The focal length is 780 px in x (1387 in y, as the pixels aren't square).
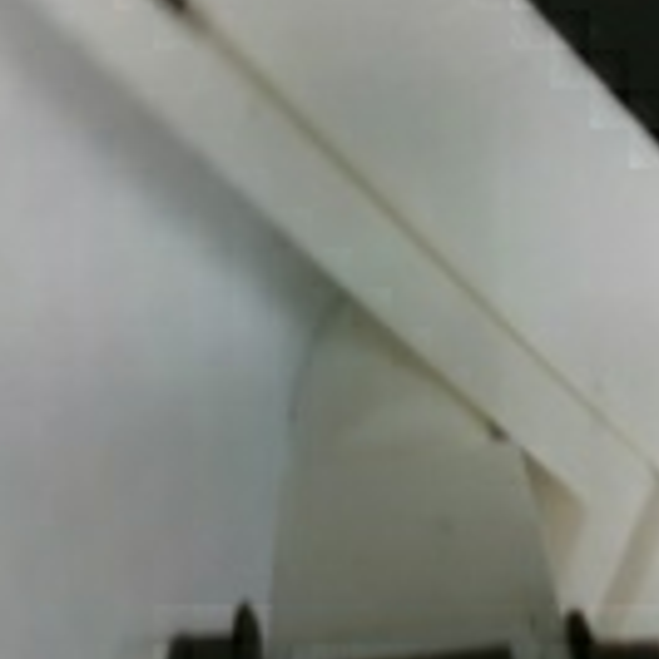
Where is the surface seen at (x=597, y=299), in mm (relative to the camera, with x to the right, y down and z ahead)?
(34, -2, 98)

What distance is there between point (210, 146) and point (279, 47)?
0.42 inches

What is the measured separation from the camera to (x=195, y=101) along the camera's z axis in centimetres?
9.2

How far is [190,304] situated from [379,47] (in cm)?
4.8

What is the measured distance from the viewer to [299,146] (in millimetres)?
93

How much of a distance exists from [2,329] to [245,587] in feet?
0.152

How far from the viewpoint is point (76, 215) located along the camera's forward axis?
12.3 cm

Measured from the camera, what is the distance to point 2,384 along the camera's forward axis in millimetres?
129

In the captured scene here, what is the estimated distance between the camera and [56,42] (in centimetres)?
11.7

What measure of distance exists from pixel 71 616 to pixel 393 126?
0.265ft

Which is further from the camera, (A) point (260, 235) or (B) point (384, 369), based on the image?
(A) point (260, 235)

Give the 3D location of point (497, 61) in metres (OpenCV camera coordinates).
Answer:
(0.020, -0.018, 0.091)

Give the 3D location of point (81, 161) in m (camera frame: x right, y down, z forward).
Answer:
(-0.038, -0.015, 0.121)

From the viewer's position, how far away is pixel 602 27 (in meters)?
0.118

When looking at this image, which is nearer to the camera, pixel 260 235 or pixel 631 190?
pixel 631 190

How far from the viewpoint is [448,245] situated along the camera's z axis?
0.096m

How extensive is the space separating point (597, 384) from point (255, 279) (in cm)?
5.3

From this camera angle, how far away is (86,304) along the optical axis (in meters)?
0.126

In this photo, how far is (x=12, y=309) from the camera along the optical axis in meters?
0.126

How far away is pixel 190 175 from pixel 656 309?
0.068 meters
